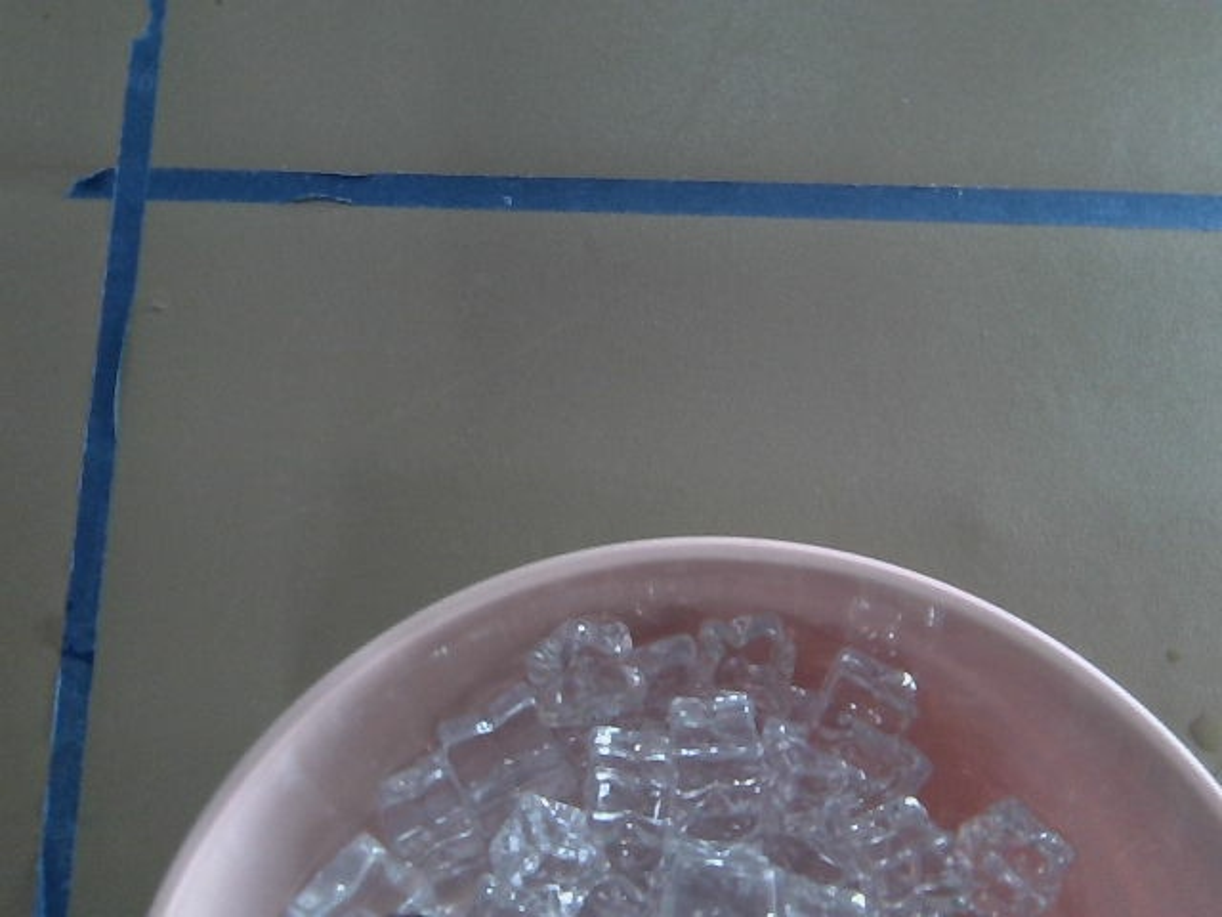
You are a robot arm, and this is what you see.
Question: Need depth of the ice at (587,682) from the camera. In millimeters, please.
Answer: 198 mm

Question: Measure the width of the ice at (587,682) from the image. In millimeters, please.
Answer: 22 mm

